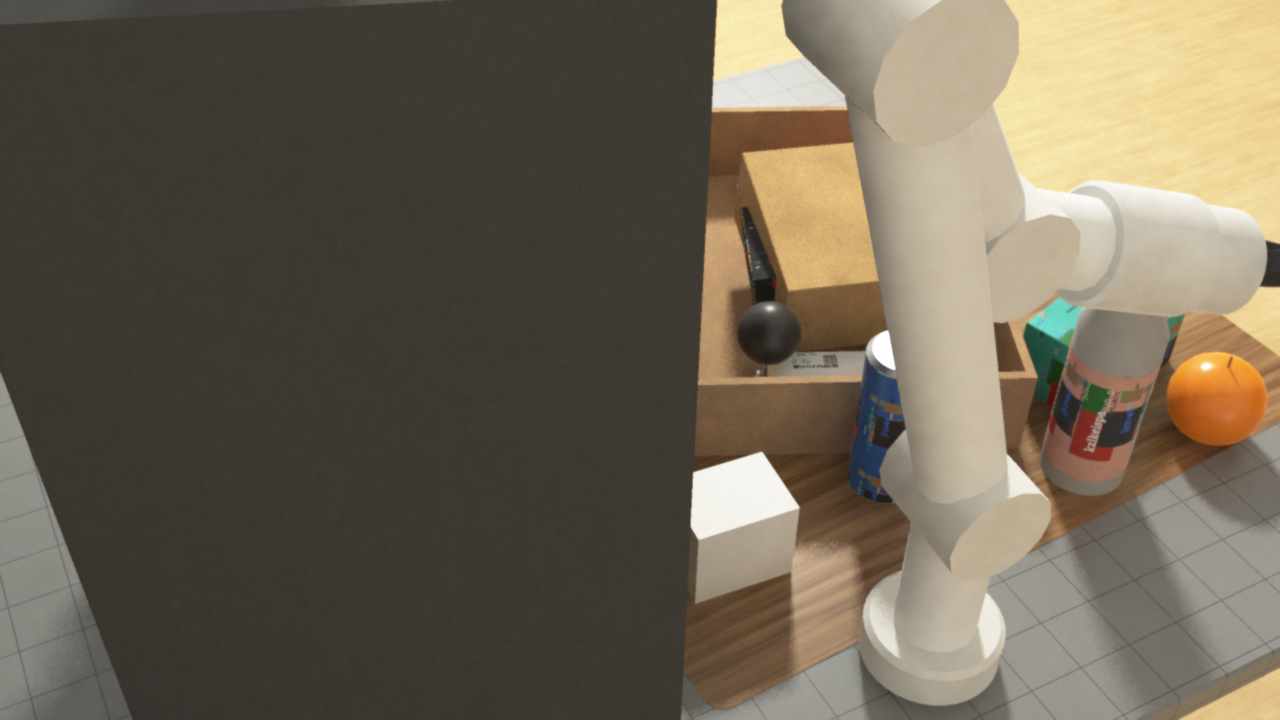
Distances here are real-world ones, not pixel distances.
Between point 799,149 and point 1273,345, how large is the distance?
1.31m

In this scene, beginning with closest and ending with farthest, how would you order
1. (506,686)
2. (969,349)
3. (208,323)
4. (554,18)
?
(554,18) < (208,323) < (969,349) < (506,686)

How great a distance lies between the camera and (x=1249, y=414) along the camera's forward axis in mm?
1105

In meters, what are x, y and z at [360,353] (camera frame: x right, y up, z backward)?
(-0.121, 0.003, -0.633)

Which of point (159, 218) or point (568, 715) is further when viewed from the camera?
point (568, 715)

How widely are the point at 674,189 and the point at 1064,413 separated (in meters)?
0.57

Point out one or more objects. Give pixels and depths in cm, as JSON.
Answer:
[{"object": "block", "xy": [739, 527], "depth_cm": 98.9}, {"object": "ball", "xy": [769, 333], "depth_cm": 110.4}]

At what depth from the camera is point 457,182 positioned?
22.86 inches

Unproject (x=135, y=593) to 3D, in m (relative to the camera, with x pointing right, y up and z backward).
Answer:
(-0.247, -0.114, -0.715)

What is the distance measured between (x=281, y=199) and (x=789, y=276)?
62.1cm

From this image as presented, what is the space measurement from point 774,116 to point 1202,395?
47.1cm

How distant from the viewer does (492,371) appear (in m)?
0.65

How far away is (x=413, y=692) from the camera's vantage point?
798 millimetres

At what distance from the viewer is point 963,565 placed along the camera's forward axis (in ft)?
2.85

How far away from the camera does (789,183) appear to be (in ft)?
3.96

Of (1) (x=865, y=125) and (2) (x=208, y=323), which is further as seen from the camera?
(1) (x=865, y=125)

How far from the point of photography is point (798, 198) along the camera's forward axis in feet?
3.92

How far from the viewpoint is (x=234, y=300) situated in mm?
605
